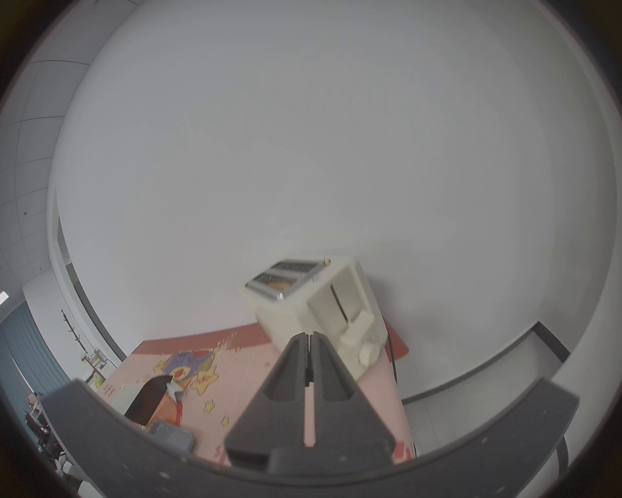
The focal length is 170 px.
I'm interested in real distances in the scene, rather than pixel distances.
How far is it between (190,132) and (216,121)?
0.081m

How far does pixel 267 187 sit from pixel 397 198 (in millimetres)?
269

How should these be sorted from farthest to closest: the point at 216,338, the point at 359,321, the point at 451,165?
1. the point at 216,338
2. the point at 451,165
3. the point at 359,321

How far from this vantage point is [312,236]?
35.7 centimetres

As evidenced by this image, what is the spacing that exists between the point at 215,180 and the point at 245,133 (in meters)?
0.123

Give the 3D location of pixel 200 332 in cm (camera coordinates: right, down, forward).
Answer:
(-40.5, 30.7, 50.6)

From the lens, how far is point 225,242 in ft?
1.250

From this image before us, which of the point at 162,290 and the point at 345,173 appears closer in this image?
the point at 345,173

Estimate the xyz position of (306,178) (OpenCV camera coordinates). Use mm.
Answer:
(-10, -140, 320)

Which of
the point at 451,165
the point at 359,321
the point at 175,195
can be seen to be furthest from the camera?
the point at 175,195

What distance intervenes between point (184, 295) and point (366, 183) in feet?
2.010

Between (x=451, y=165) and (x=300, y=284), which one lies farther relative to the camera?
(x=451, y=165)

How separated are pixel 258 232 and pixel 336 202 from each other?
0.181m

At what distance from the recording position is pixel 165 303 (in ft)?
1.600

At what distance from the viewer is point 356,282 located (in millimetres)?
205

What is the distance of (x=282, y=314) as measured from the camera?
164 mm

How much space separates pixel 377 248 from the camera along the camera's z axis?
35.4 centimetres

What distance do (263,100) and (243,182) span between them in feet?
0.597

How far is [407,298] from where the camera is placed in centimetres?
38.5

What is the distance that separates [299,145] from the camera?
11.81 inches

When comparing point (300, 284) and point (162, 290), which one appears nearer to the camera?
point (300, 284)

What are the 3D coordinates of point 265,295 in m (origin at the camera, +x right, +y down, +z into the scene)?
(-0.061, 0.062, 0.216)

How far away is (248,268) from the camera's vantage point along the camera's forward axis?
1.298ft
